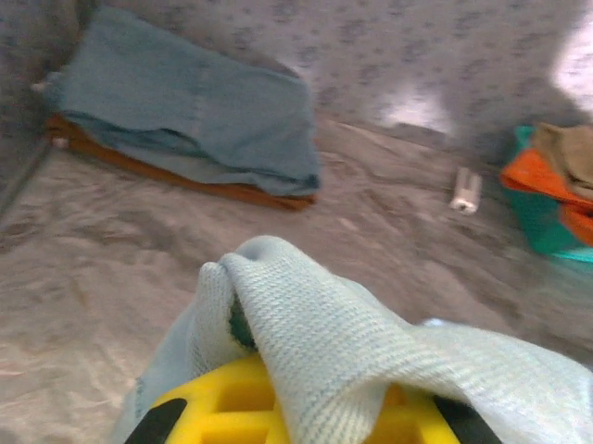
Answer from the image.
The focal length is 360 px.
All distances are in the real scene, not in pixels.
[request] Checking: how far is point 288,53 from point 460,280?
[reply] roughly 48.2 centimeters
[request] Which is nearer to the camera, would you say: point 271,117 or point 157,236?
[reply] Point 157,236 is closer.
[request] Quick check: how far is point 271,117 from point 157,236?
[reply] Estimated: 24.5 centimeters.
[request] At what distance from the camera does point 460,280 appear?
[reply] Looks like 56.4 centimeters.
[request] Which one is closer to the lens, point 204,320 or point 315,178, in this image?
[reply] It's point 204,320.
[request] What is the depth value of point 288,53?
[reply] It's about 64.2 centimeters away.
